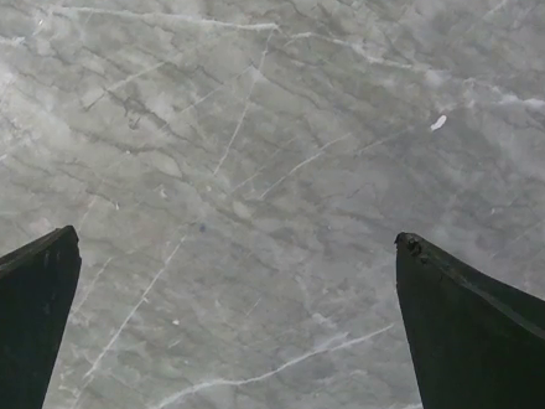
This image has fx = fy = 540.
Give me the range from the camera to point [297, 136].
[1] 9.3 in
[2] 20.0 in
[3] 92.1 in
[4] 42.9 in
[1]
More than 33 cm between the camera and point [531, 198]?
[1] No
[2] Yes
[1]
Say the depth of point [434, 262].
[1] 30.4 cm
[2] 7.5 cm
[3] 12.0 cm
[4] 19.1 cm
[3]
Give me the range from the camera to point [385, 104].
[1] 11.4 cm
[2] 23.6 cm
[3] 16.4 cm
[2]
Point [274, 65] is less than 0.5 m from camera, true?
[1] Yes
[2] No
[1]
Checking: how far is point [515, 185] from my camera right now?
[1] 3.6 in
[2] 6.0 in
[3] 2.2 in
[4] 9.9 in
[4]
